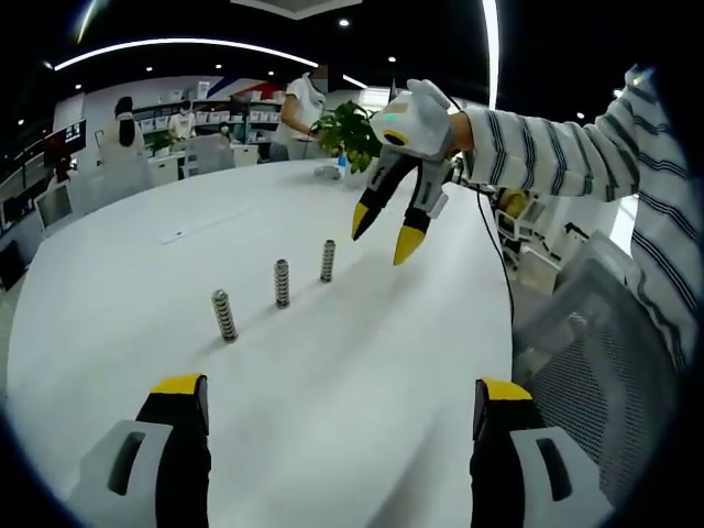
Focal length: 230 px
Operator: How far back from the lens is the spot at pixel (229, 319)? Use cm.
Robot: 19.5
Operator: Depth reading at the spot at pixel (526, 366)? Use cm.
Robot: 22.8
Operator: The spot at pixel (320, 449): less than 7.9 cm from camera?
Robot: nope
Operator: What's the distance between the spot at pixel (540, 314) and the spot at pixel (229, 319)? Use cm.
Robot: 38.9
Operator: Estimate how far the spot at pixel (483, 295) lies from the spot at pixel (282, 84) in the physical scene. Use cm.
Robot: 661.5
Operator: What's the depth of the spot at pixel (483, 295) in this frame? Use cm.
Robot: 34.2
